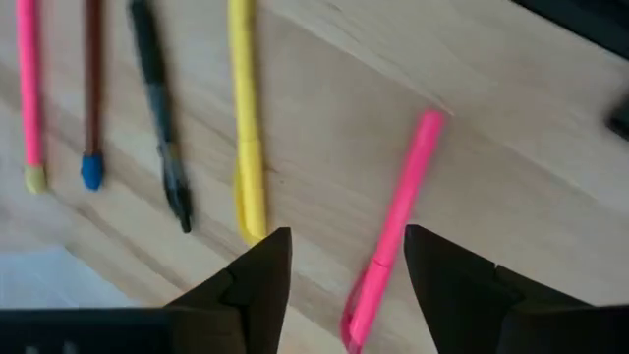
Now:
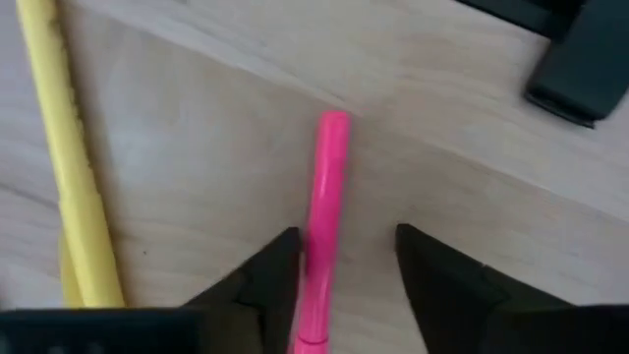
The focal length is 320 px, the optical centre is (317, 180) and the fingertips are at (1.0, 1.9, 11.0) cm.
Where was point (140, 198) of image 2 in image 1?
[285, 146]
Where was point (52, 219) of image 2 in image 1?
[232, 151]
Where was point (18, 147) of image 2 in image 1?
[212, 96]
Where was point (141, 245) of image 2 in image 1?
[280, 176]
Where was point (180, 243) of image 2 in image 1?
[304, 181]
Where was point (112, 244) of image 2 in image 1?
[263, 173]
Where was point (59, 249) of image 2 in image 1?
[233, 171]
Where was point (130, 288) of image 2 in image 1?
[271, 204]
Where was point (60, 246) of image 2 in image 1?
[234, 169]
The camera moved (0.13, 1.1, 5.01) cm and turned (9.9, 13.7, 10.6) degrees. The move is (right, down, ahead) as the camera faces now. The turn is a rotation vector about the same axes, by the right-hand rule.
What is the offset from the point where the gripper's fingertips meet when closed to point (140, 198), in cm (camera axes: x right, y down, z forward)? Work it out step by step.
In image 1: (285, 146)
Lens distortion: small
With the camera's turn undone = (285, 146) rotated by (-9.9, -13.7, -10.6) degrees = (204, 215)
Disparity in x = 204 − 140 = 64 px
Pixels from centre = 204 − 317 = -113 px
Depth = (focal length × move right − pixels from centre × move ahead) / disparity = (320 × 0.13 − (-113) × 5.01) / 64 = (41.6 − (-566.13)) / 64 = 607.73 / 64 = 9.5 cm
Right of the camera = (x − centre x) × depth / focal length = (140 − 317) × 9.5 / 320 = -5.3 cm
Down from the camera = (y − centre y) × depth / focal length = (198 − 180) × 9.5 / 320 = 0.5 cm
From the fingertips = (right, down, depth) − fingertips = (-5.3, 0.5, 9.5) − (1.0, 1.9, 11.0) = (-6.3, -1.4, -1.5) cm
If I closed now, would that point be between the fingertips? no
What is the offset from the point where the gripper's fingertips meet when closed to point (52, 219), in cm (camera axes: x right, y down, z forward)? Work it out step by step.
In image 1: (232, 151)
Lens distortion: small
With the camera's turn undone = (232, 151) rotated by (-9.9, -13.7, -10.6) degrees = (143, 232)
Disparity in x = 143 − 52 = 91 px
Pixels from centre = 143 − 317 = -174 px
Depth = (focal length × move right − pixels from centre × move ahead) / disparity = (320 × 0.13 − (-174) × 5.01) / 91 = (41.6 − (-871.74)) / 91 = 913.34 / 91 = 10.0 cm
Right of the camera = (x − centre x) × depth / focal length = (52 − 317) × 10.0 / 320 = -8.3 cm
Down from the camera = (y − centre y) × depth / focal length = (219 − 180) × 10.0 / 320 = 1.2 cm
From the fingertips = (right, down, depth) − fingertips = (-8.3, 1.2, 10.0) − (1.0, 1.9, 11.0) = (-9.3, -0.7, -1.0) cm
If I closed now, would that point be between the fingertips? no
